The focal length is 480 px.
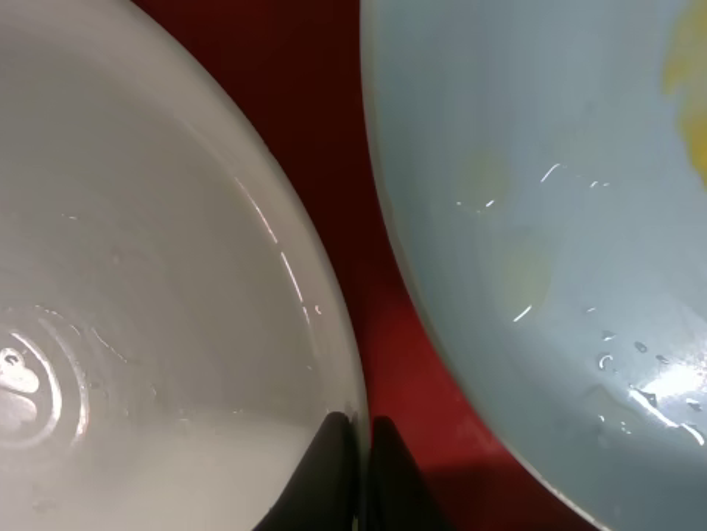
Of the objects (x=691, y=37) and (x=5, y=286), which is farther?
(x=5, y=286)

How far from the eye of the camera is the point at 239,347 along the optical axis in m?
0.114

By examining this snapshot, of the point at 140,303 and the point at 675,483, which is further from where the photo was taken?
the point at 140,303

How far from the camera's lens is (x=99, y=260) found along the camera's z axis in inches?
4.47

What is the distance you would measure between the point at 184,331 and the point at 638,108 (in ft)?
0.341

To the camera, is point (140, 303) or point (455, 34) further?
point (140, 303)

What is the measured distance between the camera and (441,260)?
0.090 meters

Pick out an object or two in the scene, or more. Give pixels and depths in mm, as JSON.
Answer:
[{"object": "pale blue plate", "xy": [584, 221], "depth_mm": 84}]

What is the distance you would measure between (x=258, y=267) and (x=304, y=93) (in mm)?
39

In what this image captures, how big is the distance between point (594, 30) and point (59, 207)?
4.51 inches

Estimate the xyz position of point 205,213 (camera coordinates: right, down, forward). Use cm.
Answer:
(-3.3, -1.2, 10.5)

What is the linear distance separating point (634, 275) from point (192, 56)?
0.094m

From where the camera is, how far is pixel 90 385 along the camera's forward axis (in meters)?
0.125

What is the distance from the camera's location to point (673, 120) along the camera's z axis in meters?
0.077

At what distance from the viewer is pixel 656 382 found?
3.65 inches

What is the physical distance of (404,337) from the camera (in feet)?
0.329

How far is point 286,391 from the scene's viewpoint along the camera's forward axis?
4.53 inches

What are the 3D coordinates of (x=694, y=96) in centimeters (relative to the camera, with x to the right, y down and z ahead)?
(5.5, -2.7, 7.6)
